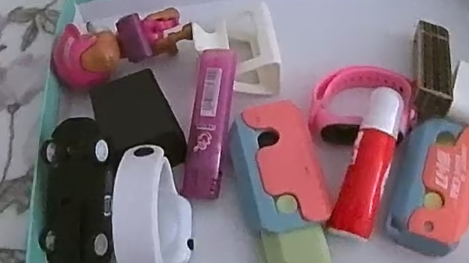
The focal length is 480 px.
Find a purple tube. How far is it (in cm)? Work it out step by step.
Pixel: (210, 122)
Edges: (199, 200), (219, 47)
Size in pixels = √((219 − 199)² + (200 − 47)²) = 154 px
Real size ≈ 7.9 cm
Depth = focal length × real size / size in pixels = 480 × 7.9 / 154 = 24.6 cm
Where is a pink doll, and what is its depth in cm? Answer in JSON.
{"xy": [91, 57], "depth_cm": 25.8}
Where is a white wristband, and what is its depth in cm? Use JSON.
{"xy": [153, 218], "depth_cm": 19.5}
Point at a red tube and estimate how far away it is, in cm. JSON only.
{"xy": [364, 175], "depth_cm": 20.7}
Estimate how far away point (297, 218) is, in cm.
21.2
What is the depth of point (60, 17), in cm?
29.2
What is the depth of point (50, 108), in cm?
26.1
